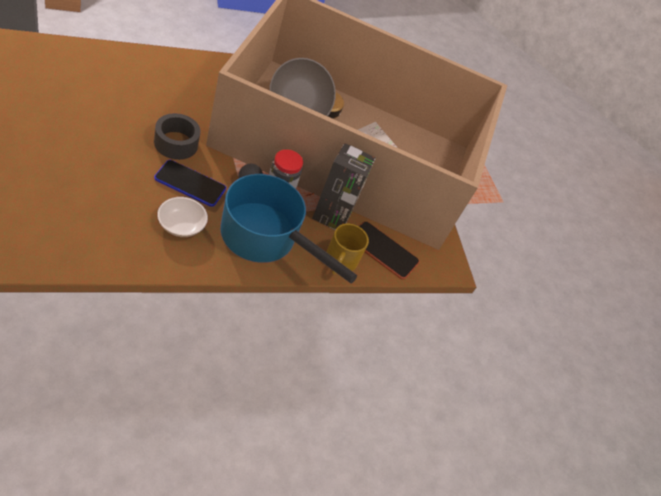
> how far away is point 259,169 from the camera in this shot
(Unit: m)
1.60 m.
> Tell me how far into the scene the box at 343,186 sits, measured from the camera. (Unit: m)
1.52 m.
> is the pot at 272,217 behind point 221,325 depth-wise
No.
> From this vantage point, how far off is the phone at 190,183? (Unit: m)
1.58 m.
> Which has more distance from the camera: point 31,449 or the bowl at 182,217?
Point 31,449.
> Does the gap between the lens and point 364,347 exceed 2 m?
Yes.
> Could you estimate how far point 256,51 is from the camera? (Unit: m)
1.70 m.
